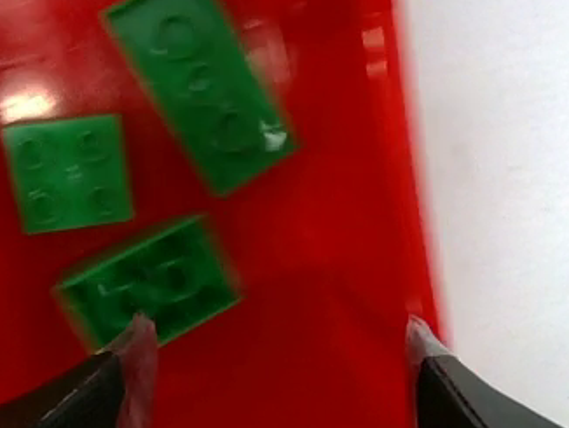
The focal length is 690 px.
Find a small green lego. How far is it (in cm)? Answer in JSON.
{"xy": [170, 278], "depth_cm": 21.3}
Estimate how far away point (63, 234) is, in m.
0.208
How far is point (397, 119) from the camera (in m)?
0.161
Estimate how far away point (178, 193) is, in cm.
22.5
